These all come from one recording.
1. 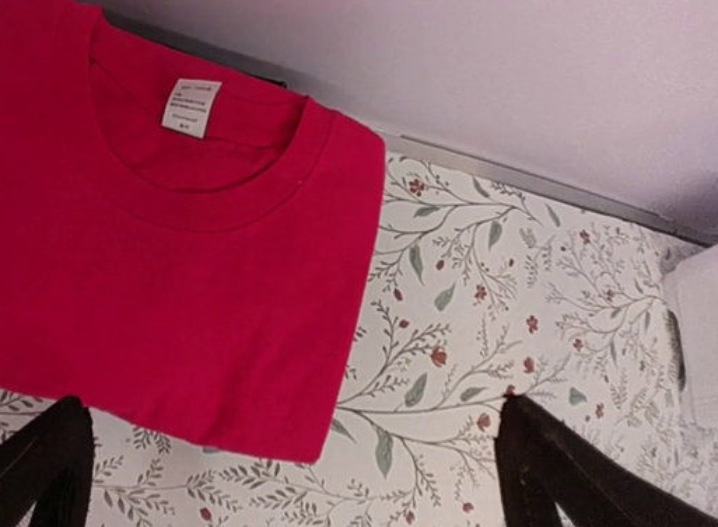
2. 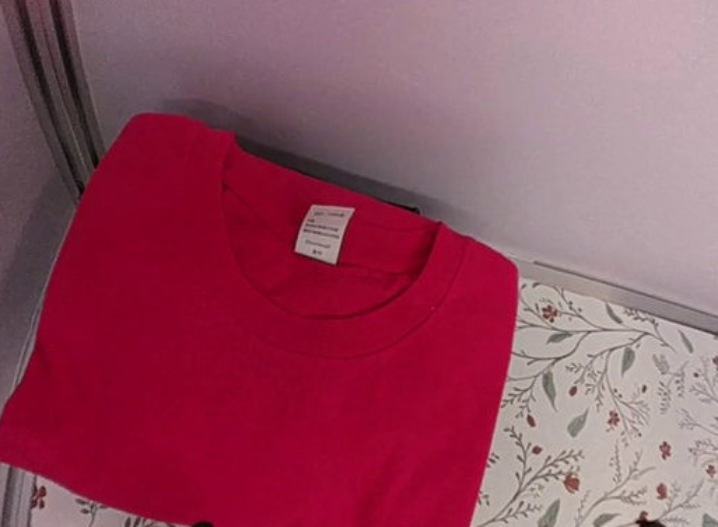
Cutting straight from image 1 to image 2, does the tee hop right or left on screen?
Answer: Right.
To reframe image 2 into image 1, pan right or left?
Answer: Right.
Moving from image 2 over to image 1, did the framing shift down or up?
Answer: Down.
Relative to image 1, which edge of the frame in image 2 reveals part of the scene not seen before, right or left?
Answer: Left.
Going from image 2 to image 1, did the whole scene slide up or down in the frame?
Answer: Up.
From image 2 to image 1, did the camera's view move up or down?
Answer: Down.
